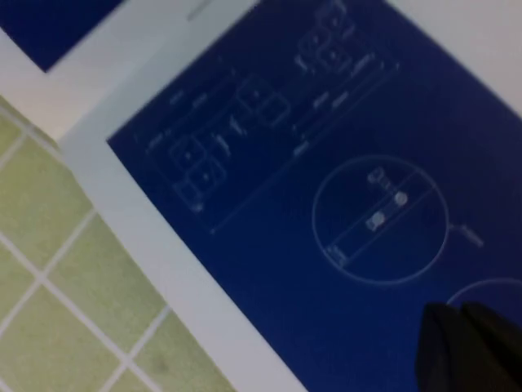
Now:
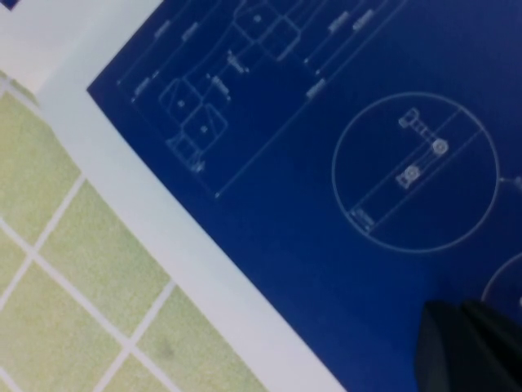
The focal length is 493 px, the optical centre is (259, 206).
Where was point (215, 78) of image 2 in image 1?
[218, 137]
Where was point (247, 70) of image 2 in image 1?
[245, 132]
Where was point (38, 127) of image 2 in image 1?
[55, 167]
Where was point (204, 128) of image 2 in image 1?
[206, 176]
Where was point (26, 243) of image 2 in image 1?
[35, 268]
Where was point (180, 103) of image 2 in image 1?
[187, 155]
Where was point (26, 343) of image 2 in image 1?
[29, 358]
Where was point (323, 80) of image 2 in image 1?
[307, 142]
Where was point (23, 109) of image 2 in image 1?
[42, 151]
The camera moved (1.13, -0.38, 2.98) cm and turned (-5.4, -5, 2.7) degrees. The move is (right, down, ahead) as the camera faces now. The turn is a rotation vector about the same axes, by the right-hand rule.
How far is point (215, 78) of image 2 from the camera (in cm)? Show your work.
Match in image 1: (218, 137)
Lens distortion: small
Corrected for the turn = (218, 137) rotated by (5.4, 5, -2.7) degrees = (256, 90)
Shift in x = 256 − 215 = 41 px
Pixels from centre = 256 − 259 = -3 px
Depth = (focal length × move right − pixels from centre × move ahead) / shift = (493 × 1.13 − (-3) × 2.98) / 41 = (557.09 − (-8.94)) / 41 = 566.03 / 41 = 13.8 cm
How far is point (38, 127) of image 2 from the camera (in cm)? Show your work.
Match in image 1: (55, 167)
Lens distortion: small
Corrected for the turn = (55, 167) rotated by (5.4, 5, -2.7) degrees = (99, 130)
Shift in x = 99 − 38 = 61 px
Pixels from centre = 99 − 259 = -160 px
Depth = (focal length × move right − pixels from centre × move ahead) / shift = (493 × 1.13 − (-160) × 2.98) / 61 = (557.09 − (-476.8)) / 61 = 1033.89 / 61 = 16.9 cm
